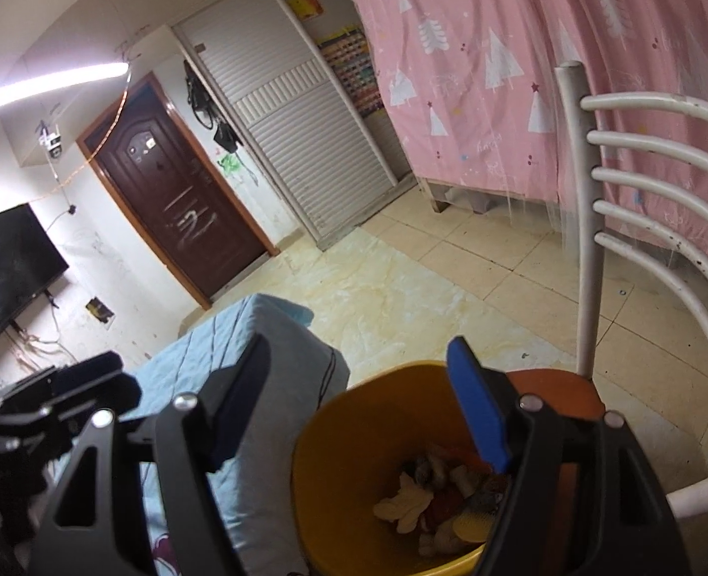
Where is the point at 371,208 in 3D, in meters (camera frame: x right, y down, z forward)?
(0.131, -0.592, 2.252)

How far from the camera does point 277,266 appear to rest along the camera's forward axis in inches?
99.21

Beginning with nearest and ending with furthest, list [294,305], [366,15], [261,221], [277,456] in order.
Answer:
[277,456], [294,305], [366,15], [261,221]

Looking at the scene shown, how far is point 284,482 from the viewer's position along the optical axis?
24.2 centimetres

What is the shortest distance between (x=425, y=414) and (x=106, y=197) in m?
2.883

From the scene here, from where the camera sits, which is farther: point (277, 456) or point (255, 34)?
point (255, 34)

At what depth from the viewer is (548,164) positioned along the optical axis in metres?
0.851

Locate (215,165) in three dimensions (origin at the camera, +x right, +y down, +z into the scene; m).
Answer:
(-1.162, -1.003, 2.256)

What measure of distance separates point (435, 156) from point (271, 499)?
5.054ft

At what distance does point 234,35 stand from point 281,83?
1.700ft

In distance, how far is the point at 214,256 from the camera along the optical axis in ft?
8.559

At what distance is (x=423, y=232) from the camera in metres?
1.742

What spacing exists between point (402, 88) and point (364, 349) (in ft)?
4.149

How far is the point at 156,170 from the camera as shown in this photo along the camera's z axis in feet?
7.054

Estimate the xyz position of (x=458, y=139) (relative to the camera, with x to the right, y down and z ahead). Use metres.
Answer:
(0.468, -0.654, 1.211)

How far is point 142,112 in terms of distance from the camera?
1.895 meters

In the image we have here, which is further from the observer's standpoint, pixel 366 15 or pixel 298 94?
pixel 298 94

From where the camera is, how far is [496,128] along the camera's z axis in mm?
994

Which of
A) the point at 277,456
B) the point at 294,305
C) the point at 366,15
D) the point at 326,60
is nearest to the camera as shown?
the point at 277,456

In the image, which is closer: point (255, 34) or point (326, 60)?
point (255, 34)

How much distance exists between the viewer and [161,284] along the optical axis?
8.013 feet

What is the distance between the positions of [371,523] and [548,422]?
373 mm

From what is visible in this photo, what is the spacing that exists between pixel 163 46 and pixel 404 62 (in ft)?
6.052
